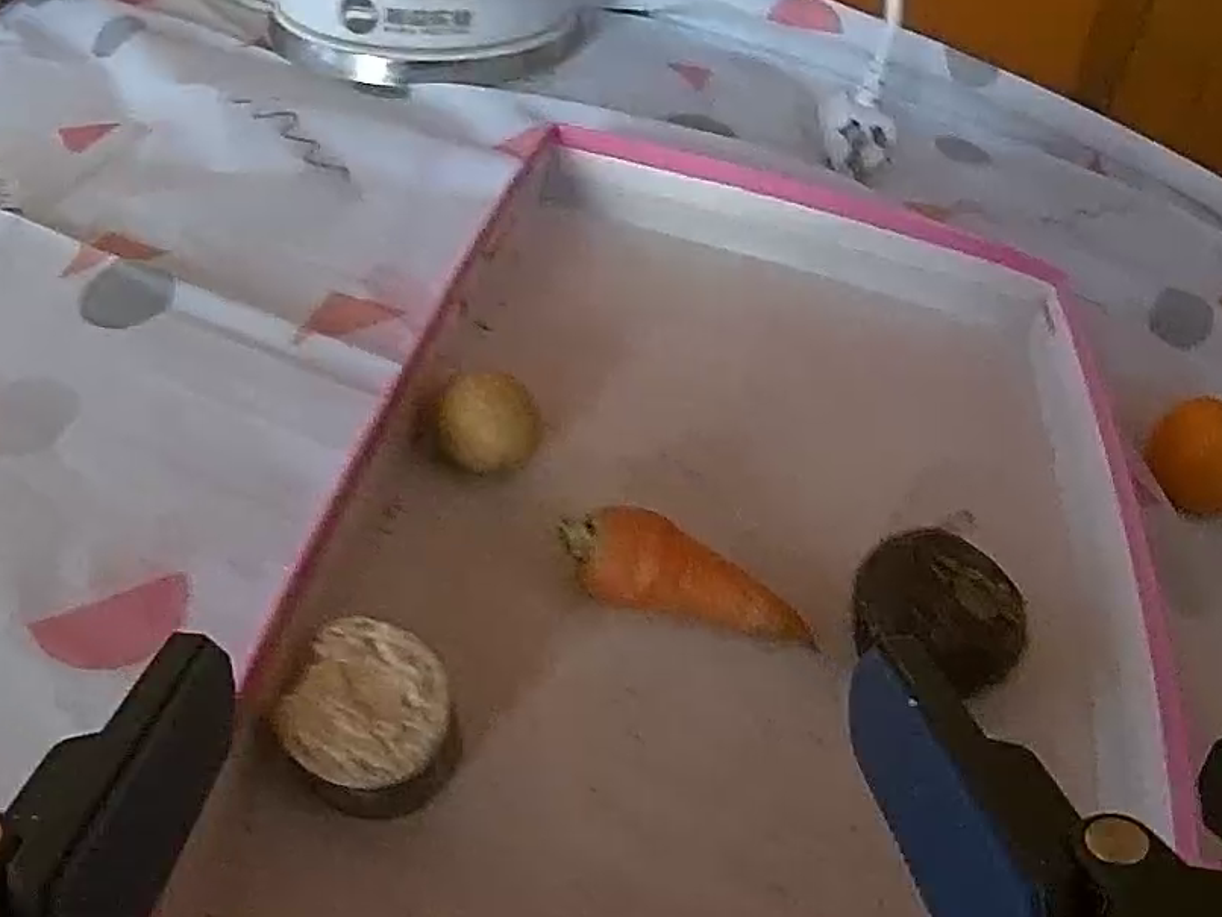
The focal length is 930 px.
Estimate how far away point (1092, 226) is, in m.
0.38
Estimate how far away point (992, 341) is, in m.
0.29
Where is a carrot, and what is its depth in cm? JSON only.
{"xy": [636, 560], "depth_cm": 19.3}
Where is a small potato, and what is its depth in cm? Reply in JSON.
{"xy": [484, 422], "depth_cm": 21.3}
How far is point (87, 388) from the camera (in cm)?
23.6
